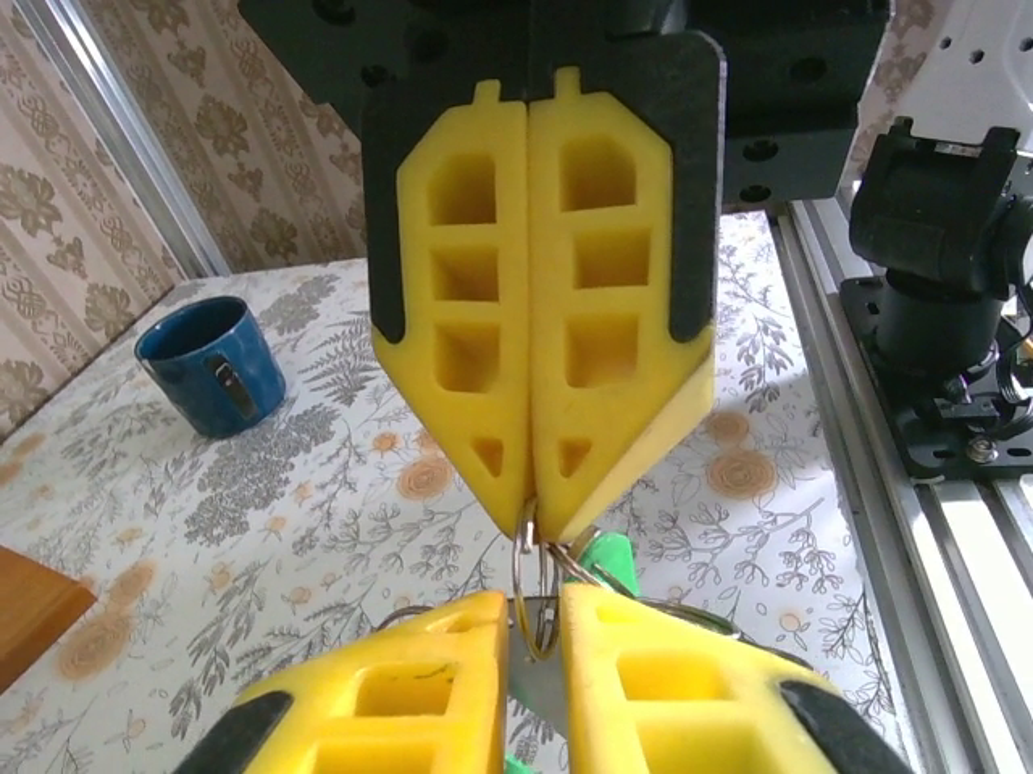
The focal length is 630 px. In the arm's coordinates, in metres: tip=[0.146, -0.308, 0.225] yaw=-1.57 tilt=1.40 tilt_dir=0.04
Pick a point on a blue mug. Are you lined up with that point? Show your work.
Blue mug: at (210, 358)
Where the gripper would land, going straight down: below the image
Gap right in the image ≈ -0.265 m
Gap up in the image ≈ 0.328 m
Image right, in the arm's axes = (cos(yaw), sin(yaw)) = (cos(-1.57), sin(-1.57)) = (0.001, -1.000)
Image up, in the arm's axes = (-sin(yaw), cos(yaw)) = (1.000, 0.001)
Move = gap right · image right + gap up · image up = -0.265 · (0.001, -1.000) + 0.328 · (1.000, 0.001) = (0.328, 0.265) m
Goal = tip + move = (0.146, -0.308) + (0.328, 0.265) = (0.474, -0.043) m
Distance to move = √(0.328² + 0.265²) = 0.422 m
Lined up (within 0.02 m)? 0.422 ≥ 0.02, so no
